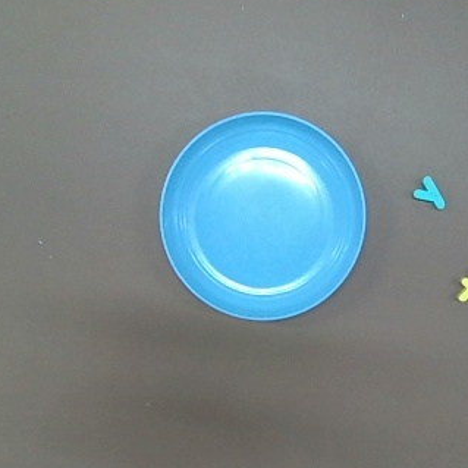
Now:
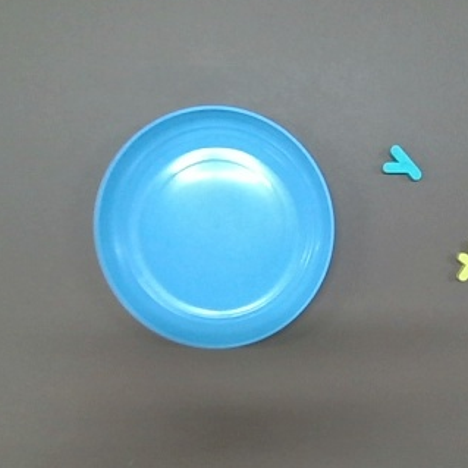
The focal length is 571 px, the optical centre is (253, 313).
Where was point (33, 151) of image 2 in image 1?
[118, 121]
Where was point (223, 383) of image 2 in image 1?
[242, 351]
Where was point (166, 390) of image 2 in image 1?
[191, 348]
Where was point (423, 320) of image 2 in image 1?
[421, 328]
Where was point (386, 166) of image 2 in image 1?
[417, 192]
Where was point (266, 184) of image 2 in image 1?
[312, 187]
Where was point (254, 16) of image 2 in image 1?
[331, 44]
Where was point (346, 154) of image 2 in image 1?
[385, 176]
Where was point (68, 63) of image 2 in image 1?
[164, 52]
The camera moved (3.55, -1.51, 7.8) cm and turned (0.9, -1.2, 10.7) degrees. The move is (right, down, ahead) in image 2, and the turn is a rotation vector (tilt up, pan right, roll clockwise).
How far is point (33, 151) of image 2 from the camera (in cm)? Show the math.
In image 1: (118, 121)
Lens distortion: small
Without the rotation = (118, 121) rotated by (-0.9, 1.2, -10.7) degrees = (99, 159)
Parallax in x = 99 − 33 = 66 px
Pixels from centre = 99 − 253 = -154 px
Depth = (focal length × move right − pixels from centre × move ahead) / parallax = (571 × 3.55 − (-154) × 7.8) / 66 = (2027.05 − (-1201.2)) / 66 = 3228.25 / 66 = 48.9 cm
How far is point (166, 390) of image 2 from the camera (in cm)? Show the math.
In image 1: (191, 348)
Lens distortion: small
Without the rotation = (191, 348) rotated by (-0.9, 1.2, -10.7) degrees = (211, 367)
Parallax in x = 211 − 166 = 45 px
Pixels from centre = 211 − 253 = -42 px
Depth = (focal length × move right − pixels from centre × move ahead) / parallax = (571 × 3.55 − (-42) × 7.8) / 45 = (2027.05 − (-327.6)) / 45 = 2354.65 / 45 = 52.3 cm
